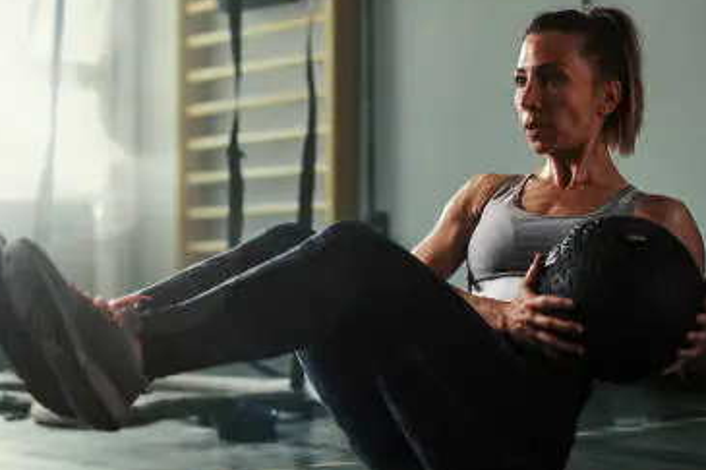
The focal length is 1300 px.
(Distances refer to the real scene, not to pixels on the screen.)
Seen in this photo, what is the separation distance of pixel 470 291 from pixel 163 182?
172 inches

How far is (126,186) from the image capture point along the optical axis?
6233 millimetres

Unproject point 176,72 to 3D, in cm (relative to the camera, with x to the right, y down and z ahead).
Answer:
(-79, -73, 585)

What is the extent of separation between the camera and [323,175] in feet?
17.8

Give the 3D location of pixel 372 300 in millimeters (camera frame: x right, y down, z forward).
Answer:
(23, 79, 1561)

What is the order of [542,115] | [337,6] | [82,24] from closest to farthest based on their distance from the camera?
1. [542,115]
2. [337,6]
3. [82,24]

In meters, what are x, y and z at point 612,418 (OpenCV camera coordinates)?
(0.68, 0.48, 3.39)

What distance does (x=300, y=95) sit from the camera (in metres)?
5.35

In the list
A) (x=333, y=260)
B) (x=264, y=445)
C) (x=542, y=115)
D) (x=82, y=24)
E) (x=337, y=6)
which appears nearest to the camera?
(x=333, y=260)

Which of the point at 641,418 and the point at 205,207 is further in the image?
the point at 205,207

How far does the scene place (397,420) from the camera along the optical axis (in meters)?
1.80

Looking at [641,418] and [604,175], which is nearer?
[604,175]

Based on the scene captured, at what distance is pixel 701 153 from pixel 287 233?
9.73 ft

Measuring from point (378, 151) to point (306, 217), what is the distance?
2904mm

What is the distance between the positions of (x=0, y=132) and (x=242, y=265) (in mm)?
4213

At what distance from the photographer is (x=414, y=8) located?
5282 mm

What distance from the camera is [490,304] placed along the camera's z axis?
1.77 m

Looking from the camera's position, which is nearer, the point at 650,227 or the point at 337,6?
the point at 650,227

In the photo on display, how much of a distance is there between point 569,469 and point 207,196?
3.69 meters

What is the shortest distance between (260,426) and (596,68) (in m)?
1.44

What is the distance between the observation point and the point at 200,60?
5.94 metres

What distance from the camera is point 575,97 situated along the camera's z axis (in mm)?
1845

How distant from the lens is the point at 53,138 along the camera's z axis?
108 inches
